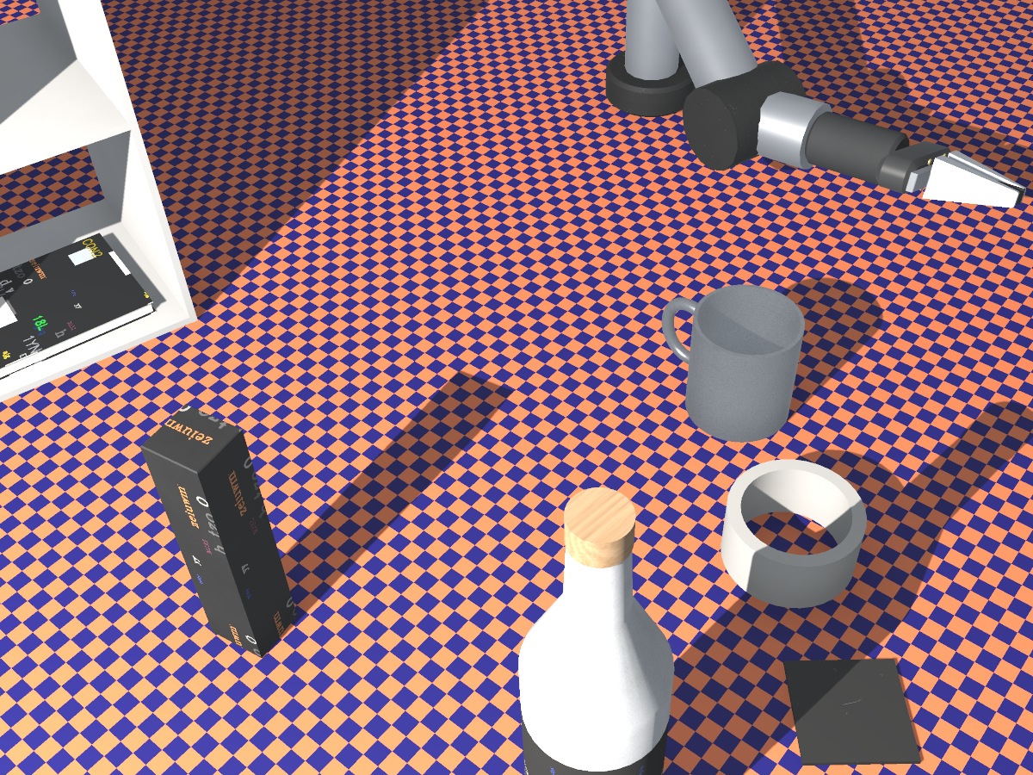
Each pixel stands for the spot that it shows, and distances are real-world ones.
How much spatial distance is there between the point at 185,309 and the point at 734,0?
0.80 m

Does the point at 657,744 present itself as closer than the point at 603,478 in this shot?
Yes

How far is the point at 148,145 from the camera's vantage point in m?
1.25

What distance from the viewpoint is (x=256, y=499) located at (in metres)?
0.72

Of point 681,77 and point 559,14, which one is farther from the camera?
point 559,14

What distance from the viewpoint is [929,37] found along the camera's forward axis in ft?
4.44

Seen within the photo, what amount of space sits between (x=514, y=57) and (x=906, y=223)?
19.83 inches

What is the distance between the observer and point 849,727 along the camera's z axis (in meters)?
0.74

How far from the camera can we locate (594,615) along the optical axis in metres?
0.51

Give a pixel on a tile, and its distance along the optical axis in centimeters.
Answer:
(850, 712), 74.4 centimeters

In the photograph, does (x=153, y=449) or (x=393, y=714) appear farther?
(x=393, y=714)

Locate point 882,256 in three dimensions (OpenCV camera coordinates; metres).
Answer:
(0.338, -0.121, 1.073)

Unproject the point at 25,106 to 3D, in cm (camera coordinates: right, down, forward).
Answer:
(-38.8, -22.2, 91.8)

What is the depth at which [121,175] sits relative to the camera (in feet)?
3.36

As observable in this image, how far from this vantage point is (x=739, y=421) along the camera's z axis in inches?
35.40

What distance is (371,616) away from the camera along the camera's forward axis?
0.81 meters

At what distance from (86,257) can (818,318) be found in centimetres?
67.1

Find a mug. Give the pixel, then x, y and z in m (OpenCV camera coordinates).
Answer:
[733, 380], at (0.163, -0.005, 0.870)

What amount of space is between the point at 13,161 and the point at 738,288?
55.6 cm
